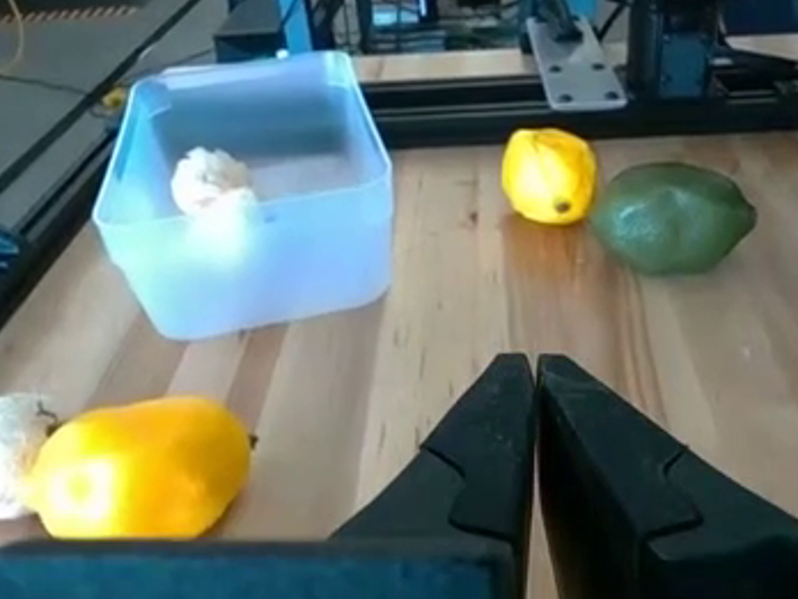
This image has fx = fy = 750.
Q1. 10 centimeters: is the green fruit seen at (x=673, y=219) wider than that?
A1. no

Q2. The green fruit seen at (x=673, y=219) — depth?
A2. It's 13.3 inches away.

